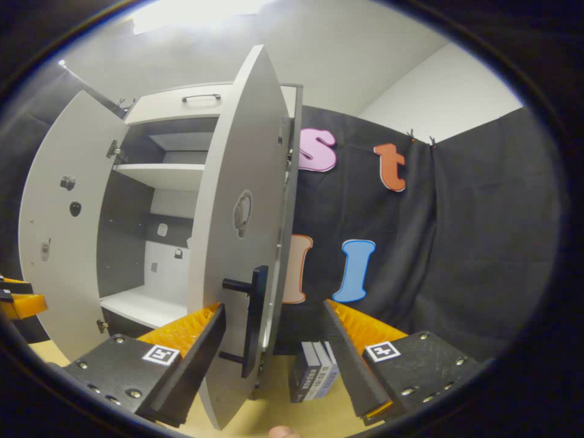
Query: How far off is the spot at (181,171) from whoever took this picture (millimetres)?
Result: approximately 397 millimeters
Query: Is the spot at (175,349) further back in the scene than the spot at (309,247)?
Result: no
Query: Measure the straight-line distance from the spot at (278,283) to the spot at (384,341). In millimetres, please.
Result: approximately 296 millimeters
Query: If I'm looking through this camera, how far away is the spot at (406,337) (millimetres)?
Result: approximately 71 millimeters
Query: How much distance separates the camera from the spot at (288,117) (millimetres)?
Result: approximately 394 millimeters
